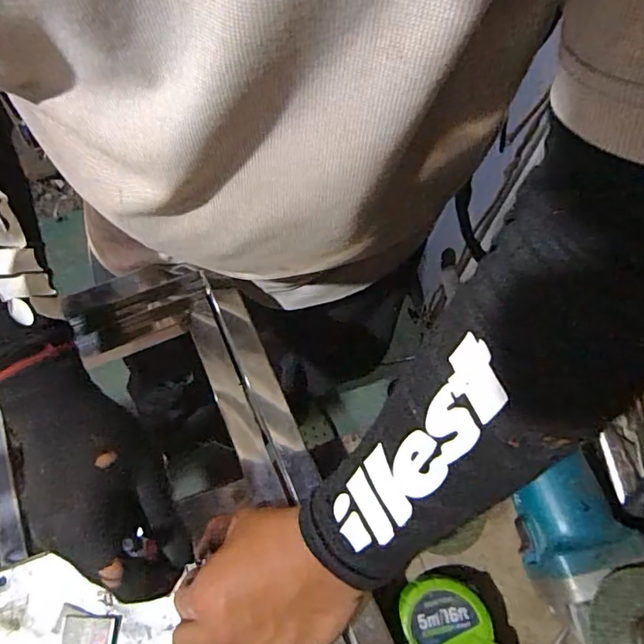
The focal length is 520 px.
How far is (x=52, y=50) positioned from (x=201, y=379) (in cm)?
53.5

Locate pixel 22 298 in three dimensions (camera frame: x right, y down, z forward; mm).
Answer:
(-194, -16, 320)

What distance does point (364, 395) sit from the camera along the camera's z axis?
1.279 meters

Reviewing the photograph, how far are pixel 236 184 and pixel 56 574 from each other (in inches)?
13.49

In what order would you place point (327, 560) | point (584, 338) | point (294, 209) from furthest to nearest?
point (327, 560), point (294, 209), point (584, 338)

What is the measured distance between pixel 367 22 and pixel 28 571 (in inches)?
17.83

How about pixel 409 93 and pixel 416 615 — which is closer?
pixel 409 93

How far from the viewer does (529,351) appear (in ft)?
0.721

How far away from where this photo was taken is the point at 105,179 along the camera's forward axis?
292 millimetres

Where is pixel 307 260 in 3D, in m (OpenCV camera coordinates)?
(-0.011, -0.041, 0.347)

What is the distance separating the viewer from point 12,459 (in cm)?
115.2

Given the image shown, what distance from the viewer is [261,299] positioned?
517mm

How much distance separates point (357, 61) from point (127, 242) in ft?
1.146

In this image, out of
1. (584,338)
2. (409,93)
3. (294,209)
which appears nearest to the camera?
(409,93)

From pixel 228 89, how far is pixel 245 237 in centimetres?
12.8

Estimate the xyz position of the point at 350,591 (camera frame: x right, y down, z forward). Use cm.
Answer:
(1.6, 16.7, 33.0)

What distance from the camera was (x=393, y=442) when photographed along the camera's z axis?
27.8 cm

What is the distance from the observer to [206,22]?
17.0 centimetres

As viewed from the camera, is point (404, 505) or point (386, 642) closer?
point (404, 505)

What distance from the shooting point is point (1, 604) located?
0.389 meters

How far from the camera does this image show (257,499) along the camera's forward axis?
0.411 m
